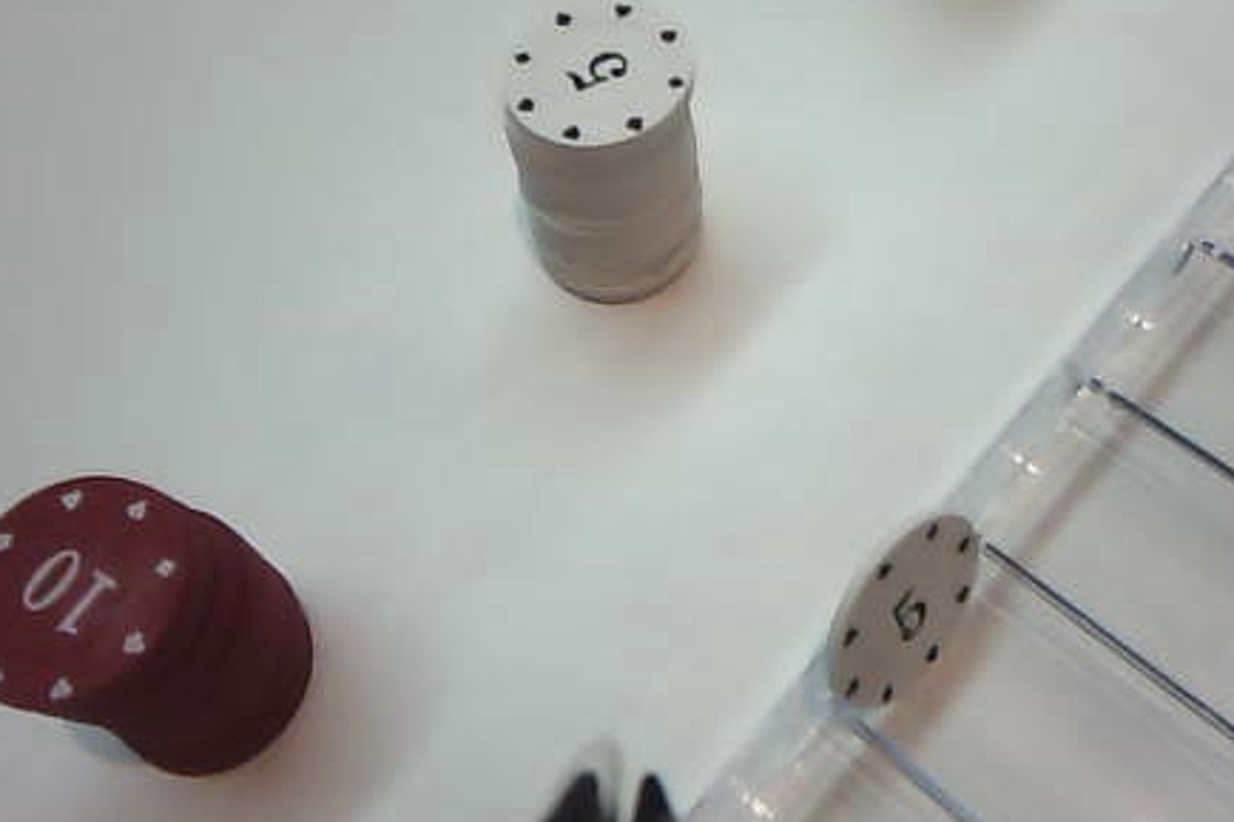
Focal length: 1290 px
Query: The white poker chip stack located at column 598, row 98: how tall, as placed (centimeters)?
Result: Approximately 5.2 cm.
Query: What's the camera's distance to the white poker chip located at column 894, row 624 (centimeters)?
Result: Approximately 22.3 cm.
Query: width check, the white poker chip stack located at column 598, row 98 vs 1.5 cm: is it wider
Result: Yes.
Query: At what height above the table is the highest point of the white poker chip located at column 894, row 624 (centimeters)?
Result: Approximately 3.4 cm.
